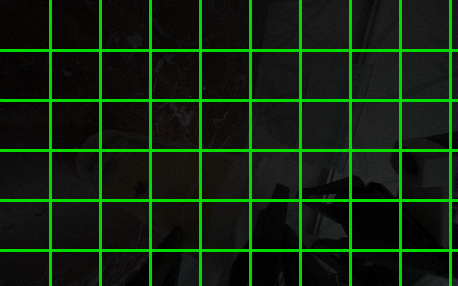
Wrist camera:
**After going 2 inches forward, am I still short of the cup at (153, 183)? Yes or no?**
No.

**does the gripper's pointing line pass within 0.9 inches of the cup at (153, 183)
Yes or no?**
No.

